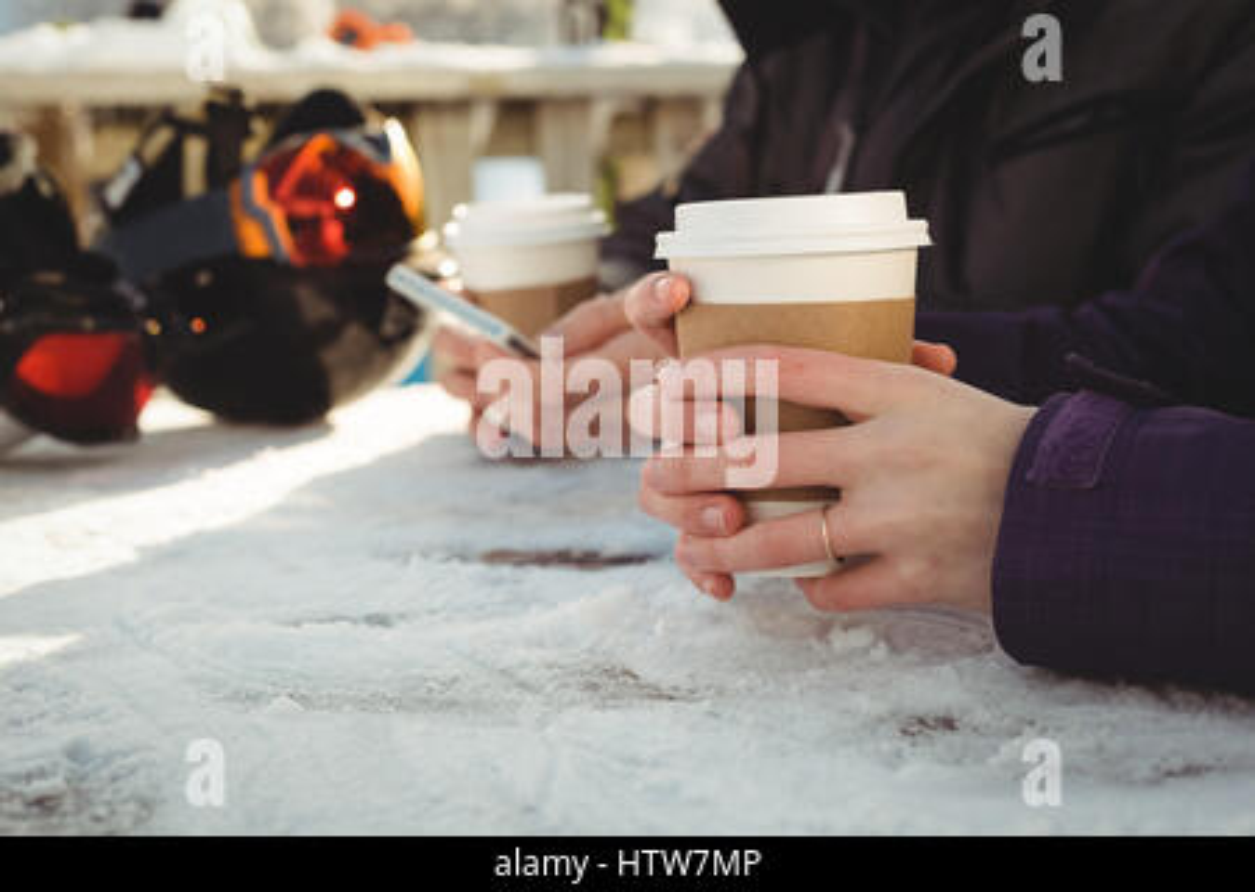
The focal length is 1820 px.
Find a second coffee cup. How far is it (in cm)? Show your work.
Position in the image: (799, 296)
Opposite edges: (793, 575), (801, 196)
Size in pixels = sqrt((801 - 793)**2 + (575 - 196)**2) = 379 px
Real size ~ 13.1 cm
Depth = focal length * real size / size in pixels = 1820 * 13.1 / 379 = 62.9 cm
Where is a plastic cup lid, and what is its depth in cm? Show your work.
Position in the image: (793, 227)
Opposite edges: (659, 235), (924, 221)
Size in pixels = sqrt((924 - 659)**2 + (235 - 221)**2) = 265 px
Real size ~ 9.0 cm
Depth = focal length * real size / size in pixels = 1820 * 9.0 / 265 = 61.8 cm
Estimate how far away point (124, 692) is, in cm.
63.7
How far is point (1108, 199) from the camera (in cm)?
91.9
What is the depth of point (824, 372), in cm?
63.1
